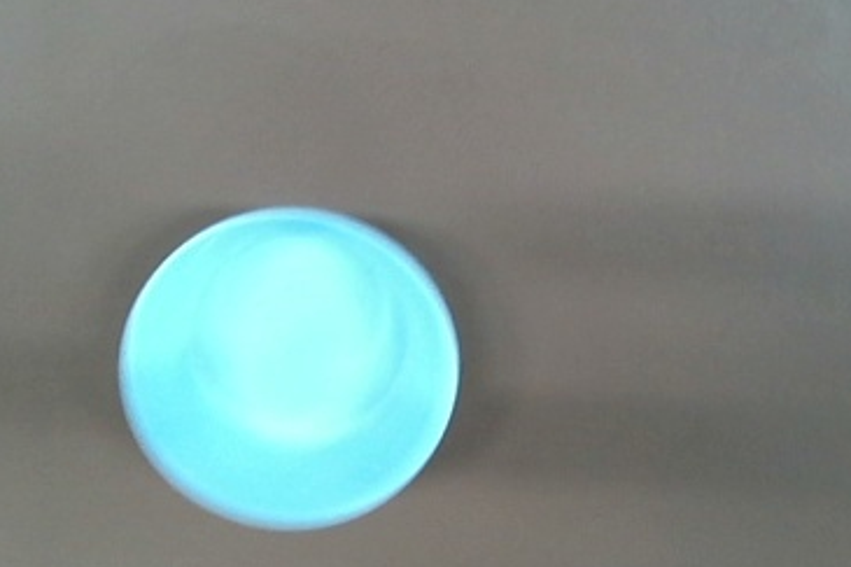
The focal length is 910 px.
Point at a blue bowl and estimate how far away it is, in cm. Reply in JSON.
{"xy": [290, 351], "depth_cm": 36.5}
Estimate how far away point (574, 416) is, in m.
0.378
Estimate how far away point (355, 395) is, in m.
0.370
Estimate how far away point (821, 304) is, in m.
0.368
